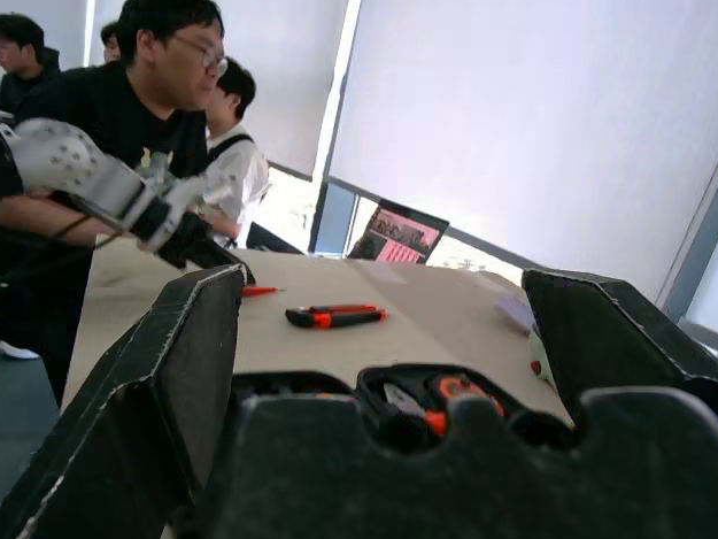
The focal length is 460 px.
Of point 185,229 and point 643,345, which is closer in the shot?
point 643,345

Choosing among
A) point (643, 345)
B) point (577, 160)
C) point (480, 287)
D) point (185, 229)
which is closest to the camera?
point (643, 345)

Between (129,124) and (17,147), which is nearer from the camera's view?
(17,147)

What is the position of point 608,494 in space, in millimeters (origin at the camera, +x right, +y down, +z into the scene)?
(22, 20, 40)

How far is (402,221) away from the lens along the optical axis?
1.28 metres

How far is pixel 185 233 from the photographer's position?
0.46m

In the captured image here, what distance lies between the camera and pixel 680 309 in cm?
85.7

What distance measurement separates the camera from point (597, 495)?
1.58 inches

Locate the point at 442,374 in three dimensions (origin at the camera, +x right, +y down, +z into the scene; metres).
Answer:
(0.081, 0.100, 0.440)

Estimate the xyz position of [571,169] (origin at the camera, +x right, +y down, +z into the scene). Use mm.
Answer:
(482, -227, 1028)

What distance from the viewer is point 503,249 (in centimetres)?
114.8

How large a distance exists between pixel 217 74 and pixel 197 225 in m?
0.57

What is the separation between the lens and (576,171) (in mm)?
1017

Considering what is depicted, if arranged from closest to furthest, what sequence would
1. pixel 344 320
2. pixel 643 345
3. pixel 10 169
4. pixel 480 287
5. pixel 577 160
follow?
1. pixel 643 345
2. pixel 10 169
3. pixel 344 320
4. pixel 480 287
5. pixel 577 160

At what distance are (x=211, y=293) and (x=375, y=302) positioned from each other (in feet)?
1.89

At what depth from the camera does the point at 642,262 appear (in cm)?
89.9

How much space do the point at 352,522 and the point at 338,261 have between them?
80.4 cm

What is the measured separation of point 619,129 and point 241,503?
43.57 inches

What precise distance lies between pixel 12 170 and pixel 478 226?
105.4 centimetres

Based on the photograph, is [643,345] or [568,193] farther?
[568,193]

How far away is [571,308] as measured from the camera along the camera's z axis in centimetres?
8.3

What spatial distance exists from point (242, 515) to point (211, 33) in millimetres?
1008

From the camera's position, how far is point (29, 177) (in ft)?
1.26
